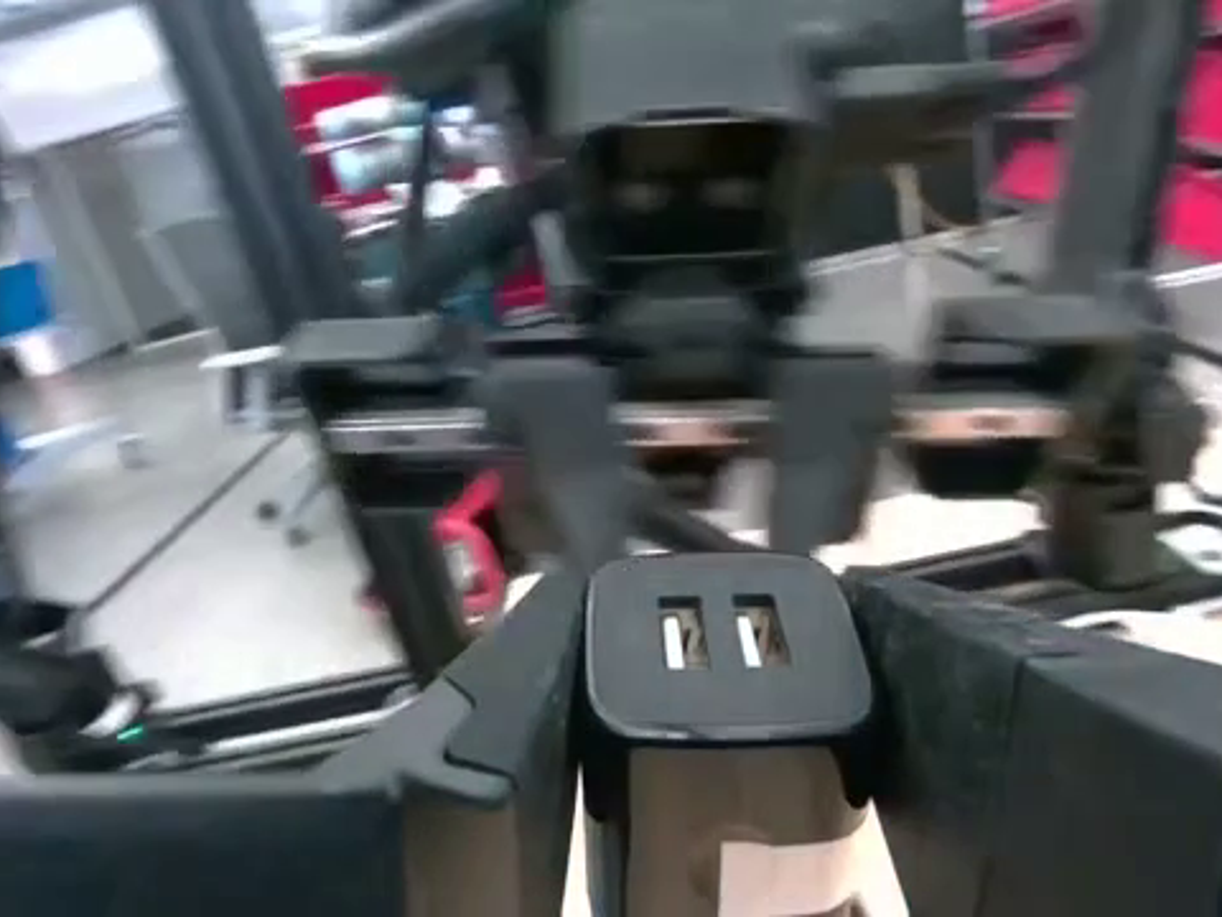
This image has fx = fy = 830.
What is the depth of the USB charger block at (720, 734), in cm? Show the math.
Real size ≈ 2.9 cm
Edges: (594, 734), (869, 734)
Apparent size = 869 − 594 = 275 px
Depth = focal length × real size / apparent size = 830 × 2.9 / 275 = 8.8 cm
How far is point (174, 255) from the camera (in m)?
2.691
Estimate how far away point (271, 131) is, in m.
0.352
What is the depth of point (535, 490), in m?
0.186
